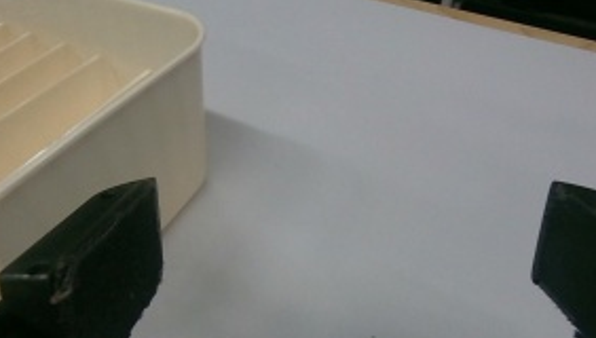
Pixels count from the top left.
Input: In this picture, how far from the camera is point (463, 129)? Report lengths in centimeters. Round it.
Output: About 30 cm from the camera.
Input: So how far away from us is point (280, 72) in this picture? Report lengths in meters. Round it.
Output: Estimated at 0.34 m.
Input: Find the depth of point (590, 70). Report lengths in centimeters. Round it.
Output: Estimated at 35 cm.
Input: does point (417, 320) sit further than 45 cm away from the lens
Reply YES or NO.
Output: NO
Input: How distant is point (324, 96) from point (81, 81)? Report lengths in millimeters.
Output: Close to 156 mm.
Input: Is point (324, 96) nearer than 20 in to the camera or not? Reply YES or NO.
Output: YES
